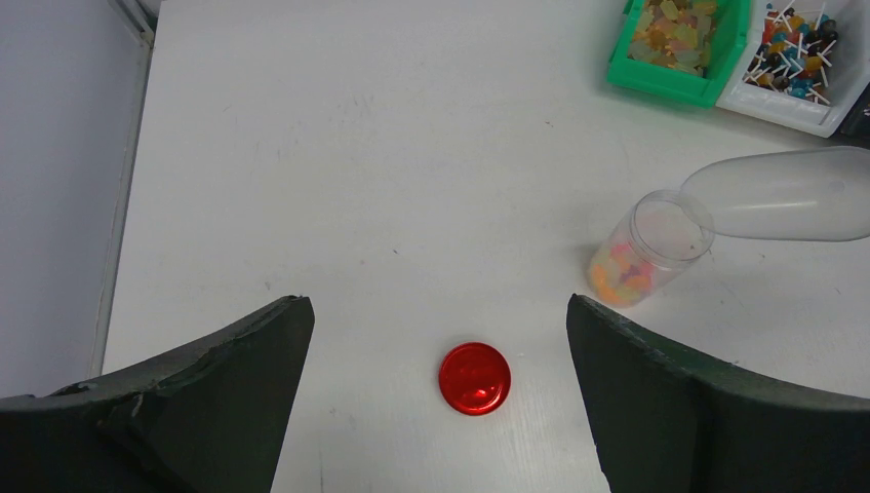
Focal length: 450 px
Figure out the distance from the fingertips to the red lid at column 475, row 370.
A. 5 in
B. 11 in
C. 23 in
B. 11 in
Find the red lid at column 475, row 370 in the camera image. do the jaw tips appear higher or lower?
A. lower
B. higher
B. higher
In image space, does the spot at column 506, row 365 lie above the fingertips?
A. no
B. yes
A. no
